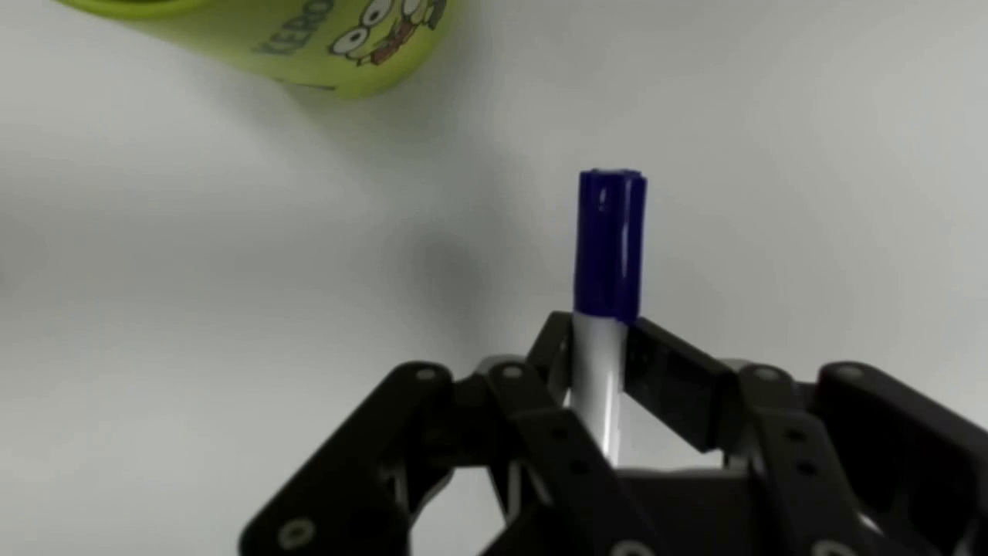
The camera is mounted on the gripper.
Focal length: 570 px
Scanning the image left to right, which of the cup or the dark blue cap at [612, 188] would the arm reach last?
the dark blue cap
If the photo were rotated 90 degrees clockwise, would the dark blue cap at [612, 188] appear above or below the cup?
below
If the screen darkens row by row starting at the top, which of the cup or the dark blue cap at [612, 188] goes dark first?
the cup
